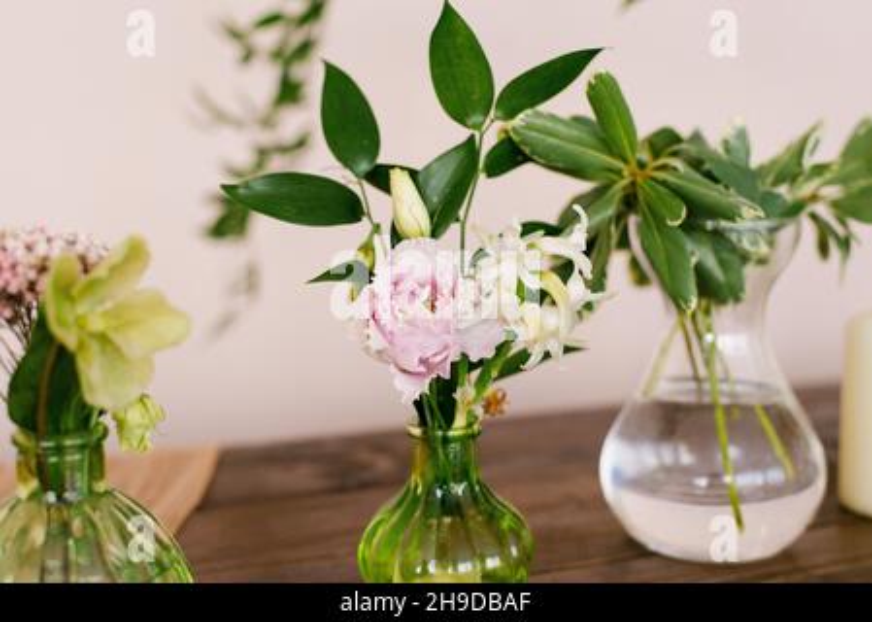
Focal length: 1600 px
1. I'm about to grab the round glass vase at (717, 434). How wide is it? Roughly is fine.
Around 119 mm, I'd say.
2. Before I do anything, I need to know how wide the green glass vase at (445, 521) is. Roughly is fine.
I'd estimate 76 mm.
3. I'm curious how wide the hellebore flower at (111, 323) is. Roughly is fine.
Probably around 61 mm.
